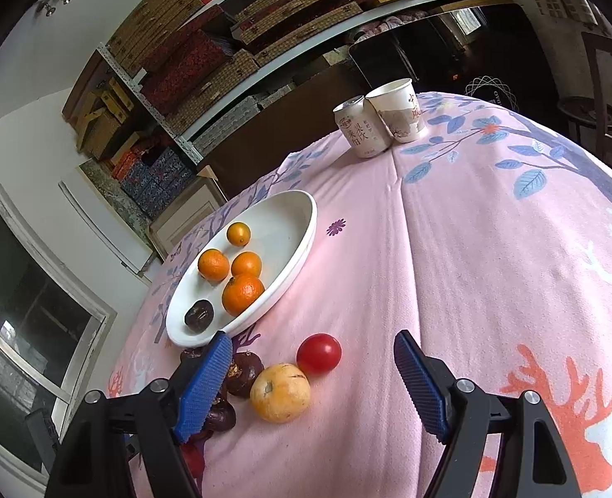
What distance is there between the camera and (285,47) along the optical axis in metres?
0.86

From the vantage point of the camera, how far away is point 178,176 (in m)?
1.33

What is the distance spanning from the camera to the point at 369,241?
23.6 centimetres

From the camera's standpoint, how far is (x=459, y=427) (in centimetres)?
4.6

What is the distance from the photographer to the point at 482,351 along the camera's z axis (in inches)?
4.23

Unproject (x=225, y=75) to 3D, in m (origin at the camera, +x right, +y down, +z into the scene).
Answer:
(-0.370, -0.794, 0.928)

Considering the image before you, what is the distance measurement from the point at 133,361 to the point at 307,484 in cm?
43.2

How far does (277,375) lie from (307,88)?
112.9cm

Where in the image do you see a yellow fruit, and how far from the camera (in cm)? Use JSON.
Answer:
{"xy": [279, 392], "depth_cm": 14.2}

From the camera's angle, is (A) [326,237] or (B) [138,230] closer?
(A) [326,237]

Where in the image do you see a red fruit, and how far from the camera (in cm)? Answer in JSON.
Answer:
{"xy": [319, 352], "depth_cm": 15.7}

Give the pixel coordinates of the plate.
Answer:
(295, 236)

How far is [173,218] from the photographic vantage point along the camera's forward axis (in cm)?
133.3

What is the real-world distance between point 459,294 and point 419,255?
0.05m

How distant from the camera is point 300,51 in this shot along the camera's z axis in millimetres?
872

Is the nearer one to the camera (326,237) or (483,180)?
(483,180)

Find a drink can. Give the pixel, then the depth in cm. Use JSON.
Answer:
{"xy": [359, 127], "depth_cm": 33.6}

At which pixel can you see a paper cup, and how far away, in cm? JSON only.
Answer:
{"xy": [397, 109], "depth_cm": 29.5}

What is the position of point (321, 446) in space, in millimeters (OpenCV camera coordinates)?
(9, 123, 125)

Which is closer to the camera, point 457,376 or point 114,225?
point 457,376

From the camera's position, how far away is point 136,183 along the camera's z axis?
53.43 inches

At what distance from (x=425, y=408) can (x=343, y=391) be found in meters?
0.09
